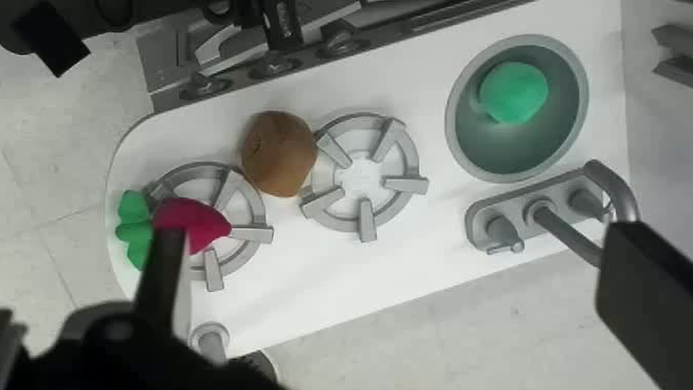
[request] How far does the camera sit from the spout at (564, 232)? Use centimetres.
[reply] The depth is 83.9 centimetres.
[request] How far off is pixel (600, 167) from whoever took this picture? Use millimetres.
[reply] Roughly 883 millimetres from the viewpoint.
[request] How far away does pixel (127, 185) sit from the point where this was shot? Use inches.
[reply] Approximately 30.0 inches.
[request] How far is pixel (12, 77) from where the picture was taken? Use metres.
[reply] Pixel (12, 77) sits about 1.190 metres away.
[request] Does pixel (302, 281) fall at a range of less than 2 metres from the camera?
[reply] Yes.
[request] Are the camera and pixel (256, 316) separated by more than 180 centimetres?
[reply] No.
